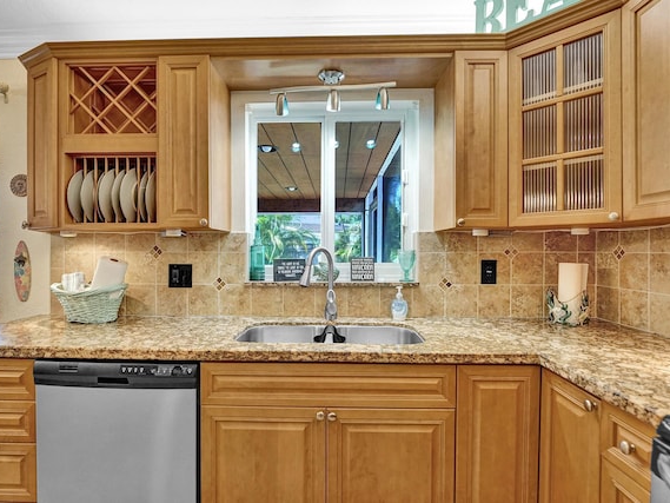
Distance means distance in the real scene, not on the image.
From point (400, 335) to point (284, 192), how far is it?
103 cm

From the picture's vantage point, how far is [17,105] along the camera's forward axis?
7.02 ft

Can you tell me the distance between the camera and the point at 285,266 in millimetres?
2149

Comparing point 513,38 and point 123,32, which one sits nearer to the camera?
point 513,38

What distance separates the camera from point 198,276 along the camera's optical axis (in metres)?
2.12

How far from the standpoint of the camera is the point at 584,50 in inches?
63.1

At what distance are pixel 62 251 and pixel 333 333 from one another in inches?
61.3

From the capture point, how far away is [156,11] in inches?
82.9

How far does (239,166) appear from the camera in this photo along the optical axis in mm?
2147

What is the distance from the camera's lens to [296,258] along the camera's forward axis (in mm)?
2186

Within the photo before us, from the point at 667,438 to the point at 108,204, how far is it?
7.05 feet

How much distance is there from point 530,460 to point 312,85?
191 centimetres

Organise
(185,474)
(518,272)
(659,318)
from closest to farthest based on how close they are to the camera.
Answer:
1. (185,474)
2. (659,318)
3. (518,272)

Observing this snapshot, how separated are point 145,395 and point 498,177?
1701 millimetres

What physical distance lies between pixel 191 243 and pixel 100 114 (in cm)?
75

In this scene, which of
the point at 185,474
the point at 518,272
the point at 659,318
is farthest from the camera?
the point at 518,272

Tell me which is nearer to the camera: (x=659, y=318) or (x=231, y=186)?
(x=659, y=318)

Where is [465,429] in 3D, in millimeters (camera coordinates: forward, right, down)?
(1431, 467, 638)

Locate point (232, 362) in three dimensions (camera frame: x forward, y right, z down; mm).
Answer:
(1448, -381, 409)

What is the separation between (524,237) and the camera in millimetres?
2103

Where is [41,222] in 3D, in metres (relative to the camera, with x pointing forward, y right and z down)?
(1.83, -1.39, -0.14)

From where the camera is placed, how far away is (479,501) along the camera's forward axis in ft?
4.67

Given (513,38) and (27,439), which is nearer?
(27,439)
